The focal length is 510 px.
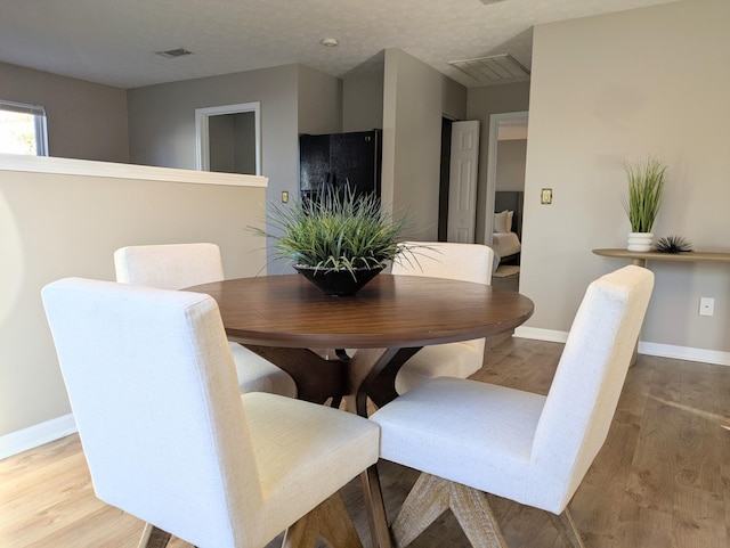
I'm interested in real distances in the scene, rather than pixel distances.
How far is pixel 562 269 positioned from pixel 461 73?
2.43 metres

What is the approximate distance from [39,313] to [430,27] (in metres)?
3.28

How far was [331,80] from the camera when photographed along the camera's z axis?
5391mm

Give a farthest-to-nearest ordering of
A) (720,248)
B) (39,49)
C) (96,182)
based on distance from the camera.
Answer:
(39,49) > (720,248) > (96,182)

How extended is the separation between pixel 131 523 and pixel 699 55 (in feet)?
13.1

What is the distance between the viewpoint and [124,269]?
1.79m

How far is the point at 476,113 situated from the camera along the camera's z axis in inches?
224

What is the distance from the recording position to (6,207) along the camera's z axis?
1.96m

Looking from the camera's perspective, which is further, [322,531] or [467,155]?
[467,155]

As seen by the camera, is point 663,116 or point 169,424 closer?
point 169,424

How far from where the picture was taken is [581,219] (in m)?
3.74

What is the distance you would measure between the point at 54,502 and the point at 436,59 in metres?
4.40

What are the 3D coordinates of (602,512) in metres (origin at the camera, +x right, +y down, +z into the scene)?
(0.78, 0.78, 1.67)

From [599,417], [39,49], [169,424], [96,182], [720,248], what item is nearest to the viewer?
[169,424]

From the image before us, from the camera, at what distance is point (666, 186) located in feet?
11.2

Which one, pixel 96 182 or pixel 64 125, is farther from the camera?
pixel 64 125

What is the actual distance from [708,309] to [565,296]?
35.8 inches

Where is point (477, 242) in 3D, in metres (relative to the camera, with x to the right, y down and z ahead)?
(1.30, -0.37, 5.88)

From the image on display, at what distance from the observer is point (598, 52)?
140 inches

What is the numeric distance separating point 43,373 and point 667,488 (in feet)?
8.17

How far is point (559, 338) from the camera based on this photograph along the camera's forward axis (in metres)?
3.91

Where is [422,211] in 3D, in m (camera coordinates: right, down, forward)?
(0.59, -0.64, 5.18)

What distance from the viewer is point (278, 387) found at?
1.72m
